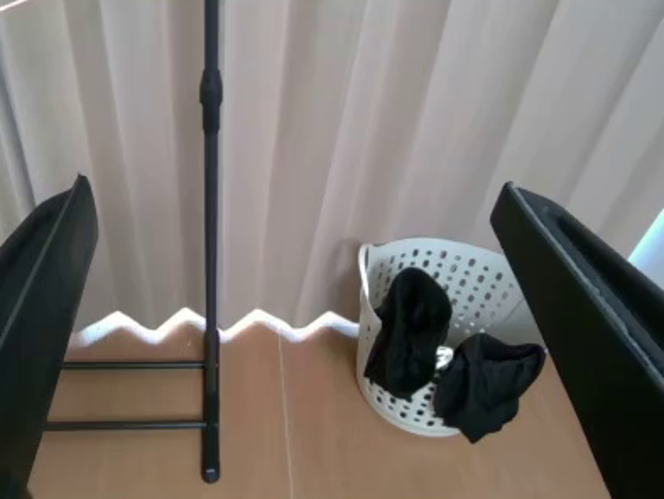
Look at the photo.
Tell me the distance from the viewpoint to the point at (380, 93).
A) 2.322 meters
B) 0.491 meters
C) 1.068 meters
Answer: C)
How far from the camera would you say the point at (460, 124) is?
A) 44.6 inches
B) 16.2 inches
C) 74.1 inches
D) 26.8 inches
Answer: A)
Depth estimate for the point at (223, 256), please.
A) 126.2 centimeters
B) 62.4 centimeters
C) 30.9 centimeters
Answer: A)
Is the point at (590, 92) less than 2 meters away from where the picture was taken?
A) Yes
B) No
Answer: A)
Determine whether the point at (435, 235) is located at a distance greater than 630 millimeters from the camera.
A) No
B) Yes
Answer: B)
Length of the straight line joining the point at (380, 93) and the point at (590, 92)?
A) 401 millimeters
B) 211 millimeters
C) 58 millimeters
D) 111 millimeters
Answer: A)
